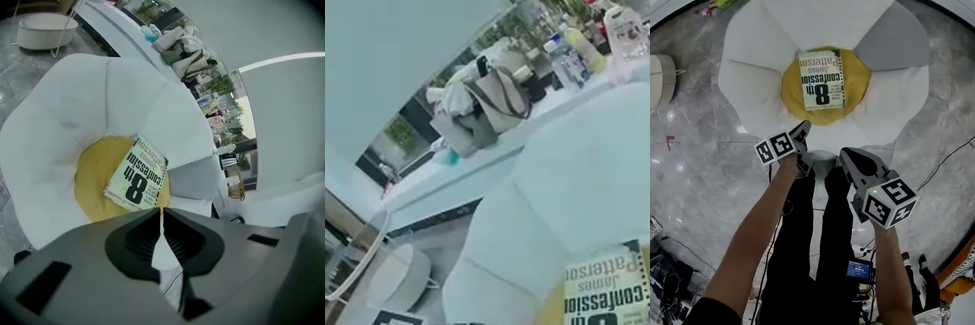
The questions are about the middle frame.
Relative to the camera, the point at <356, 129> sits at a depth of 151 cm.
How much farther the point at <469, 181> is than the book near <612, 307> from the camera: 90 cm.
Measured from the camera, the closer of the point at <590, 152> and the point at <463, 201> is the point at <590, 152>.
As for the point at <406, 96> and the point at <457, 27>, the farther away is the point at <406, 96>.
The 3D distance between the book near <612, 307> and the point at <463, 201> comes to 109 cm.
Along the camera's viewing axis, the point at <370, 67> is 120 cm out.
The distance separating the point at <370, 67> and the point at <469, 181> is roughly 84 cm.
